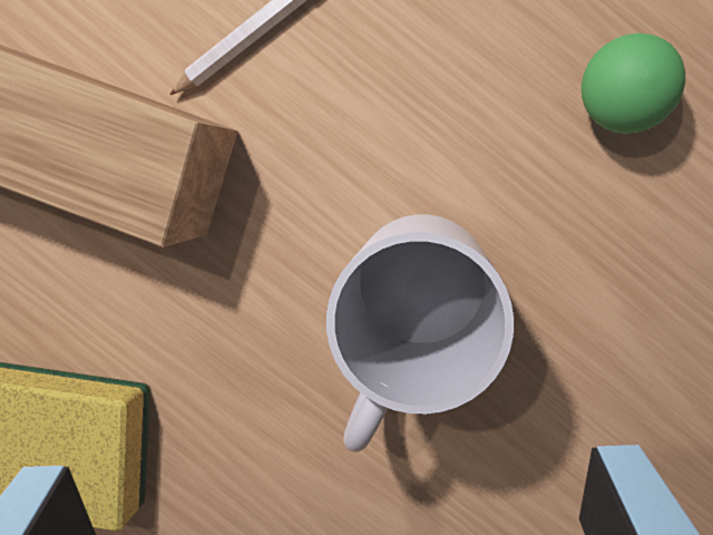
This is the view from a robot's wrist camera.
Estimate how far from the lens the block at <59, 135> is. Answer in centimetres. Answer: 24.1 cm from the camera.
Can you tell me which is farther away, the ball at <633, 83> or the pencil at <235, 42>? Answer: The pencil is the more distant one.
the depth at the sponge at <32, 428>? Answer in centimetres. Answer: I'd say 29.3 cm.
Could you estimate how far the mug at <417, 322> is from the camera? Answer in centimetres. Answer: 28.2 cm.
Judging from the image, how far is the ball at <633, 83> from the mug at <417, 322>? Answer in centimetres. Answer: ~14.0 cm
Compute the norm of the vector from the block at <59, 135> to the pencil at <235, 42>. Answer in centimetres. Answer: Close to 8.6 cm.
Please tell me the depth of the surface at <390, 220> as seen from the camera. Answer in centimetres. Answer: The depth is 28.0 cm.
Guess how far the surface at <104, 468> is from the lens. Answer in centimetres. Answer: Depth: 29.1 cm.
